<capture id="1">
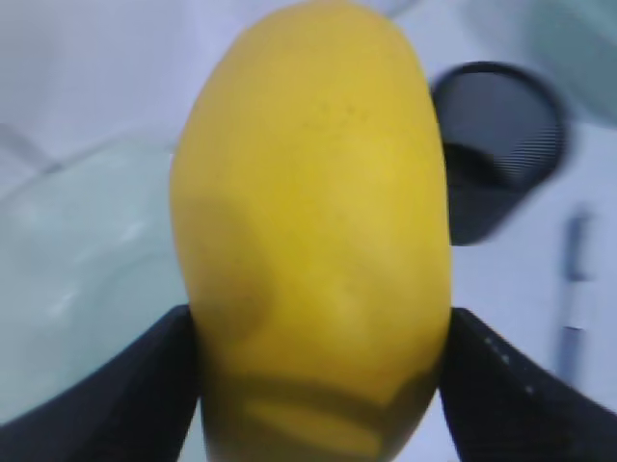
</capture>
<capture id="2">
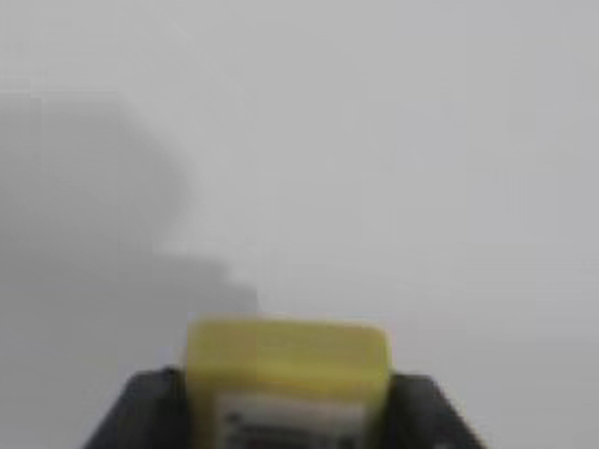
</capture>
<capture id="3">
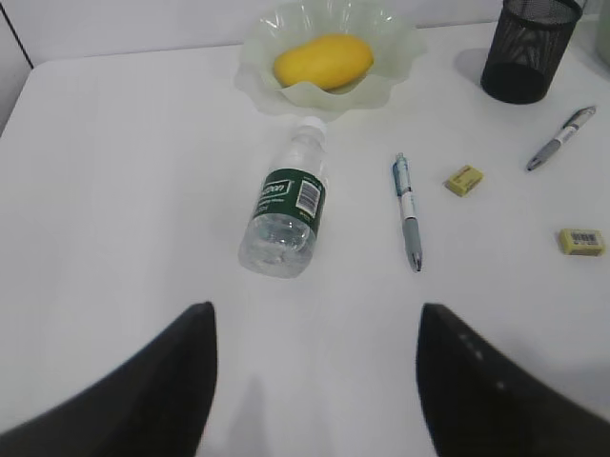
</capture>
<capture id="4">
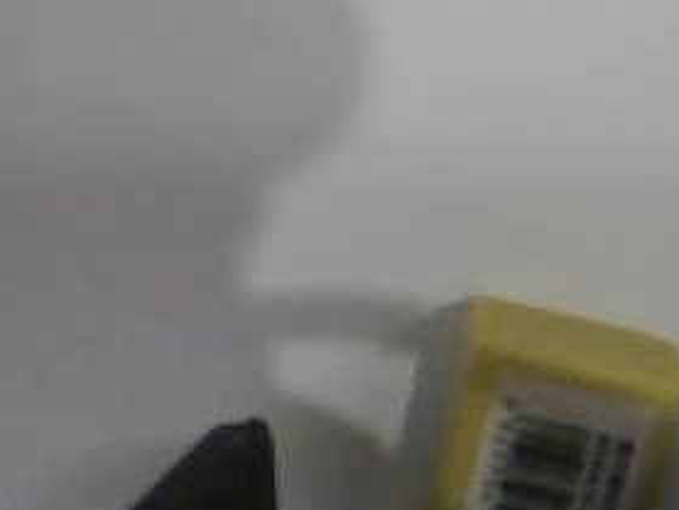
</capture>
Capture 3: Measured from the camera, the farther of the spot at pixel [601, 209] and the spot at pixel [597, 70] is the spot at pixel [597, 70].
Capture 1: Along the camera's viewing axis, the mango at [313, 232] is 8 centimetres out.
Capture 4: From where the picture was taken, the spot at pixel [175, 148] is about 12 centimetres away.
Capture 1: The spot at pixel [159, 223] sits 33 centimetres from the camera.
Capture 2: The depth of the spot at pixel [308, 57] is 21 centimetres.
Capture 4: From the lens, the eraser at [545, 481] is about 11 centimetres away.
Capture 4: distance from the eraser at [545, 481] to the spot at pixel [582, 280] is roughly 2 centimetres
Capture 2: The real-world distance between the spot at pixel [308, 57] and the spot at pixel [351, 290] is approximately 5 centimetres.
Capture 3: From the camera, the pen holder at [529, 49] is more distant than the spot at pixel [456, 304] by 12 centimetres.
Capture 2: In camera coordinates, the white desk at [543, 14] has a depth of 20 centimetres.
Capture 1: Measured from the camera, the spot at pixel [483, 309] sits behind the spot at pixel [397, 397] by 22 centimetres.
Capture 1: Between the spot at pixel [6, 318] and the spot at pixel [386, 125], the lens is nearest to the spot at pixel [386, 125].
